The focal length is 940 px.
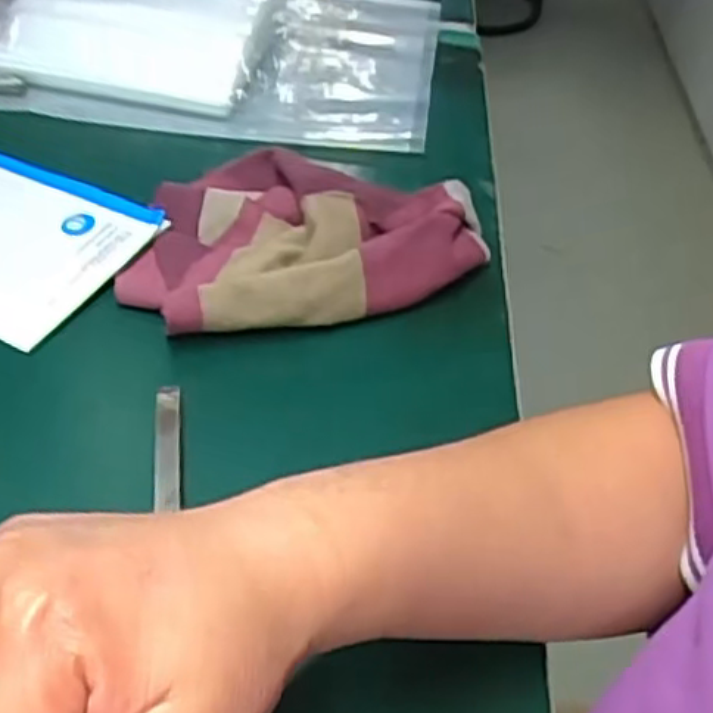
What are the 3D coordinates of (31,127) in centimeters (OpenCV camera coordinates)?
(-19.8, -14.0, 56.8)

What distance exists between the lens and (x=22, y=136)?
576mm

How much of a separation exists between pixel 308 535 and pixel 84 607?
0.067m

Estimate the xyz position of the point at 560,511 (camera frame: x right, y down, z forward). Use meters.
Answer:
(0.062, 0.048, 0.290)

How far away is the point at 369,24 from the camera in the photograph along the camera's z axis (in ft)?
2.161

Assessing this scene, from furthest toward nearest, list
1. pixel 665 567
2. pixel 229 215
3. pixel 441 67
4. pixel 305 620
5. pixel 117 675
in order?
pixel 441 67 → pixel 229 215 → pixel 665 567 → pixel 305 620 → pixel 117 675

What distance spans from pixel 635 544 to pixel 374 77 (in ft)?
1.299

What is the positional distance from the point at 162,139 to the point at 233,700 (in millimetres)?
422

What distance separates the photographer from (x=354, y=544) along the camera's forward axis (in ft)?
0.804

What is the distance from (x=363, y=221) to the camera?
1.462ft

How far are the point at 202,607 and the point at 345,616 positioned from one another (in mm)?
49

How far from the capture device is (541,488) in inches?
11.44

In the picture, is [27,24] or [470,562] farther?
[27,24]

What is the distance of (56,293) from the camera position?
0.448m

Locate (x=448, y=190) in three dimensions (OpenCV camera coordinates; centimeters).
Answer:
(4.7, -8.4, 48.3)

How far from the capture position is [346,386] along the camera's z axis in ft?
1.382

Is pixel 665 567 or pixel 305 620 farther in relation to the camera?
pixel 665 567

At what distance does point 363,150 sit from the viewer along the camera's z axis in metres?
0.551

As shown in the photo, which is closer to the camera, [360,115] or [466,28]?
[360,115]

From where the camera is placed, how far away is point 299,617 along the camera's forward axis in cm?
22.9

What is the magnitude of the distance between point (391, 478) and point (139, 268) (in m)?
0.223

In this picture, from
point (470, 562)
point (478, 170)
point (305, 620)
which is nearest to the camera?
point (305, 620)

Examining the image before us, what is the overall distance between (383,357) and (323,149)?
0.173 m
